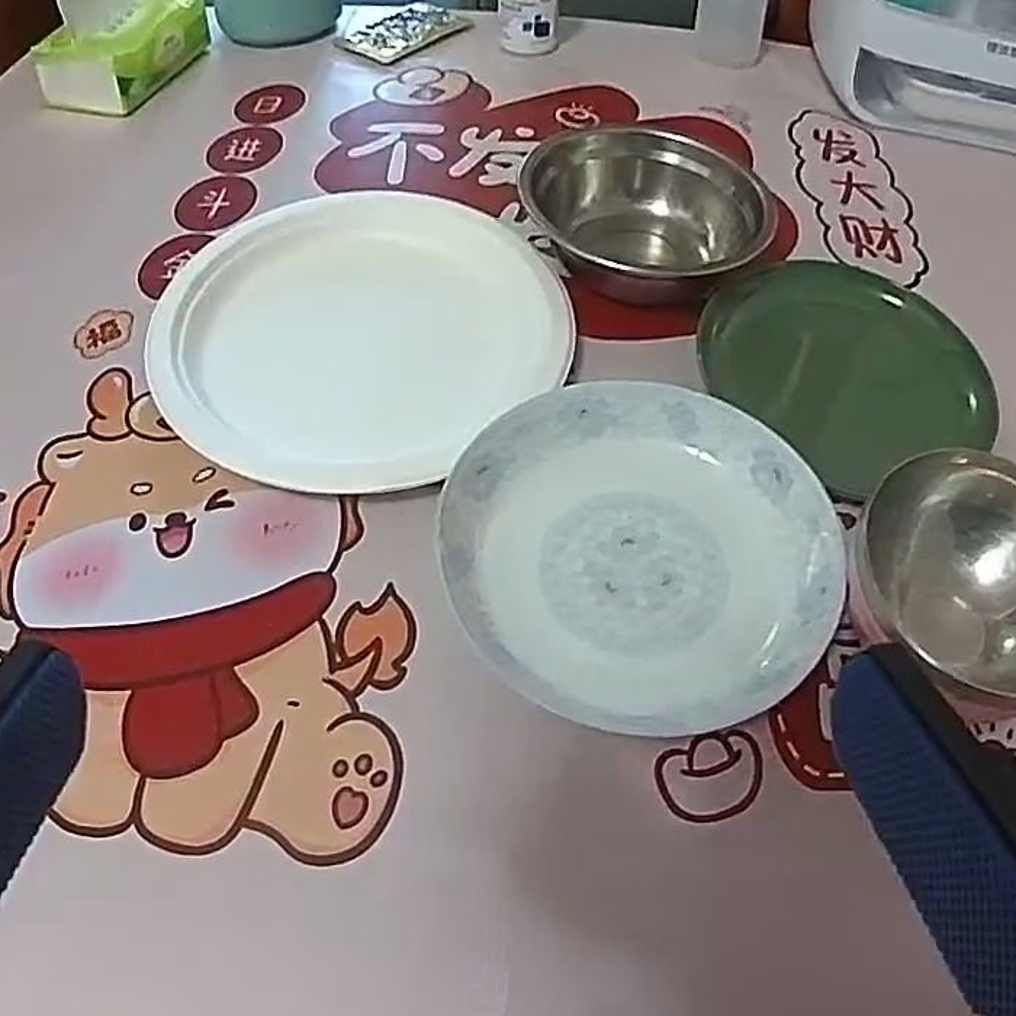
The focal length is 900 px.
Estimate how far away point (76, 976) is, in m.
0.26
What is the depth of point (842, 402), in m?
0.44
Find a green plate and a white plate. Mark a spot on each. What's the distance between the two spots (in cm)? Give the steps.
Green plate: at (854, 366), depth ≈ 46.2 cm
White plate: at (337, 340), depth ≈ 48.7 cm
Gap in the image plane ≈ 28.7 cm
Depth gap = 48.7 − 46.2 = 2.5 cm
Straight-line distance = √(gap in the image plane² + depth gap²) = √(28.7² + 2.5²) = 28.8 cm
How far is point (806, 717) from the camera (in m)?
0.34
